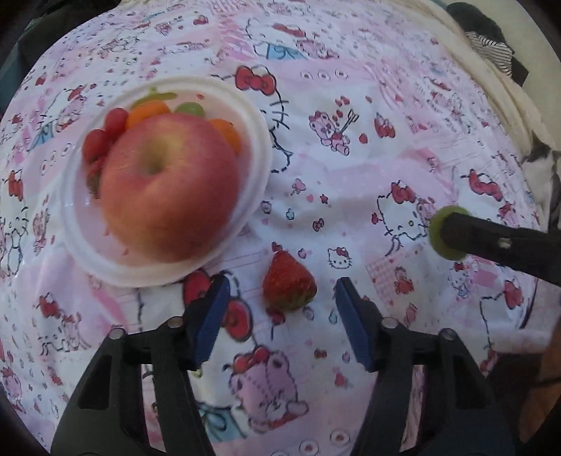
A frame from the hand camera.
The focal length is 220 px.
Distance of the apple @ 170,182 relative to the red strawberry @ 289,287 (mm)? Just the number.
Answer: 84
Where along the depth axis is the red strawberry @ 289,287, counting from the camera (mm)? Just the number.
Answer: 120
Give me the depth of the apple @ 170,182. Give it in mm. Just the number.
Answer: 79
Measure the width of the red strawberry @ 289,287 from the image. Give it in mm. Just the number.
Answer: 32
